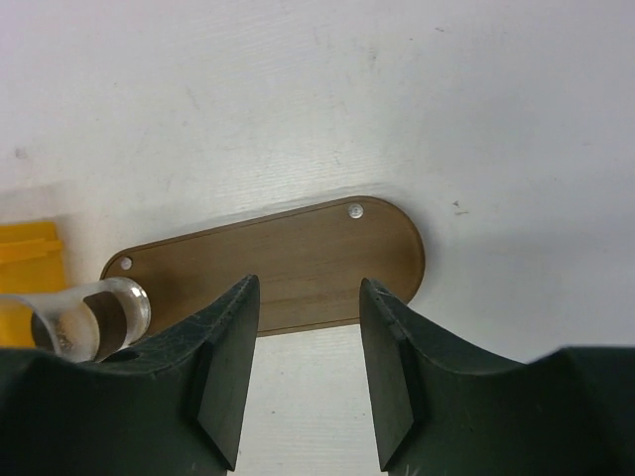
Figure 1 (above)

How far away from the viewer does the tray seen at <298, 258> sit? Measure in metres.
0.320 m.
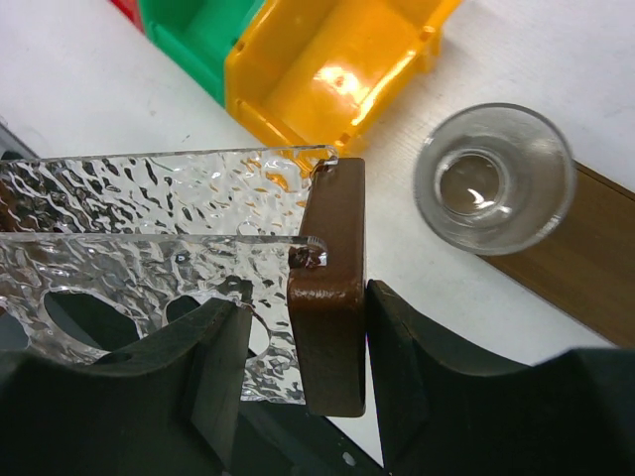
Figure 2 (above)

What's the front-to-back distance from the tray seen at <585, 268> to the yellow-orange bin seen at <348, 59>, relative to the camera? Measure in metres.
0.061 m.
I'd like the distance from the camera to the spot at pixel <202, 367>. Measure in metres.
0.079 m.
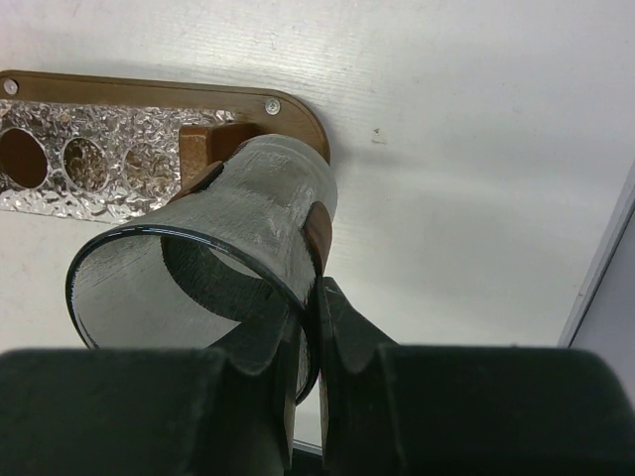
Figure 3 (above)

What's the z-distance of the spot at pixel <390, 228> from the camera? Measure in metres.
0.320 m.
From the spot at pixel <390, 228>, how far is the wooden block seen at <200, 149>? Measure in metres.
0.167 m.
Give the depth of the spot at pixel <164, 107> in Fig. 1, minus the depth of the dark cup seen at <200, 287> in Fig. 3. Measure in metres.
0.199 m.
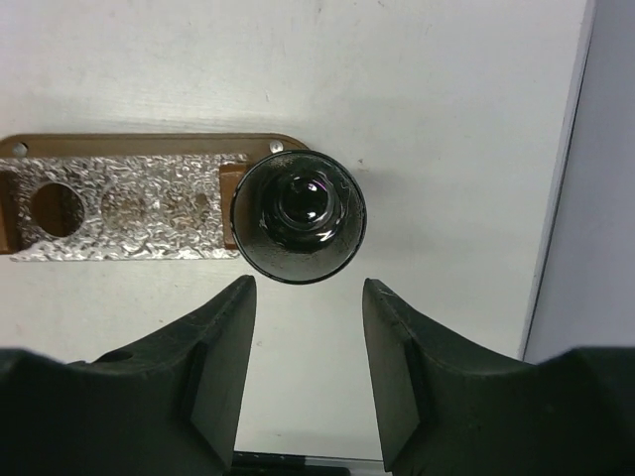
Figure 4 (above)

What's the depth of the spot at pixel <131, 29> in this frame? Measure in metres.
0.338 m.
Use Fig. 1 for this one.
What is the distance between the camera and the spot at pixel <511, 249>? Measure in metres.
0.302 m.
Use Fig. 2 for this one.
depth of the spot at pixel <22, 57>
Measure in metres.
0.485 m.
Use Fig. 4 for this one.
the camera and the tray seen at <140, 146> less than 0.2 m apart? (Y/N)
N.
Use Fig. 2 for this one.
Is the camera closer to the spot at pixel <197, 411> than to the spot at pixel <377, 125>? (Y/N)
Y.
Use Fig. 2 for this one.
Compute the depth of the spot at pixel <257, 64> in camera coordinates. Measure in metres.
0.329 m.
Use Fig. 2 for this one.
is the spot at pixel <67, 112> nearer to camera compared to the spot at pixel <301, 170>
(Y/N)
N.
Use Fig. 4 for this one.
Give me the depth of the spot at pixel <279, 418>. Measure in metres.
0.418 m.
